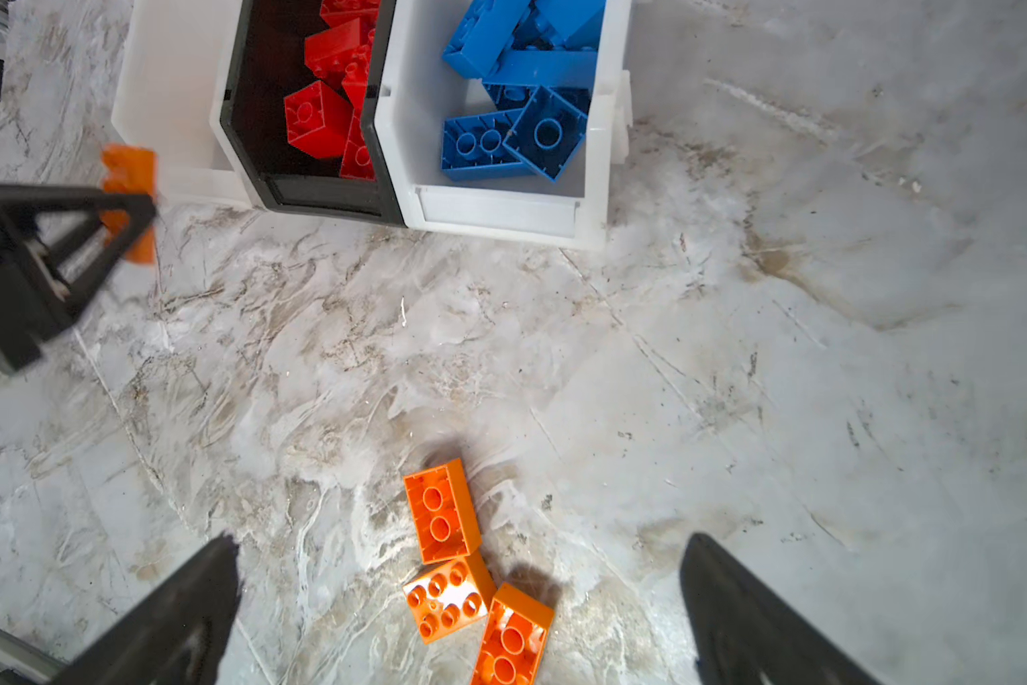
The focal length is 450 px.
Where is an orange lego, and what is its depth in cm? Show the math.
Position in the image: (440, 504)
Edges: (414, 518), (472, 504)
Span in pixels = √((472 - 414)² + (518 - 504)²) = 60 px
Actual span ≈ 3.7 cm
Distance = focal length × actual span / span in pixels = 450 × 3.7 / 60 = 27.8 cm
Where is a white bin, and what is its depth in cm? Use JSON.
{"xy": [534, 210], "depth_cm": 23.6}
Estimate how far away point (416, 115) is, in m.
0.249
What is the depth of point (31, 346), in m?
0.201
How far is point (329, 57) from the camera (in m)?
0.314
